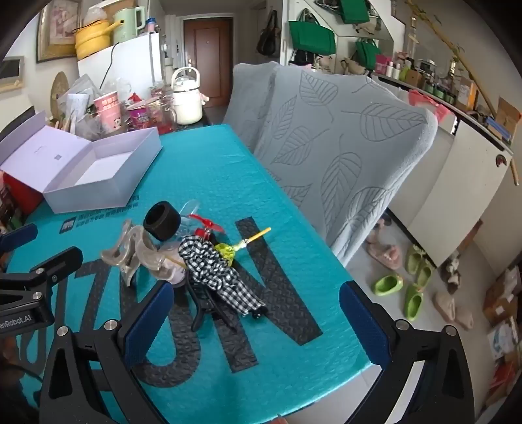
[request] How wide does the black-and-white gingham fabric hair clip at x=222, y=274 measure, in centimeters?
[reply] Around 2.8 cm
